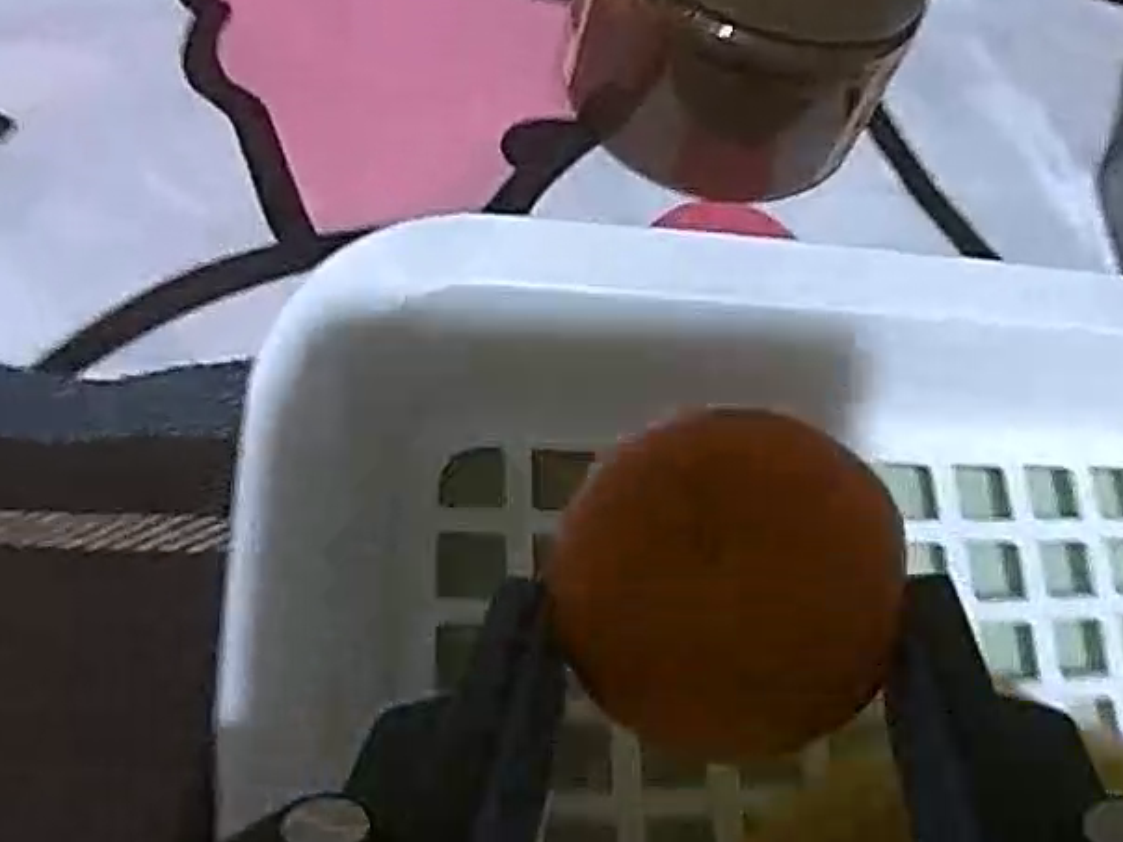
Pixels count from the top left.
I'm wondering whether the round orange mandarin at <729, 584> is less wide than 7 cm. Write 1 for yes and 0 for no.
1
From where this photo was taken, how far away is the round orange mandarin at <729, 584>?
10.7 cm
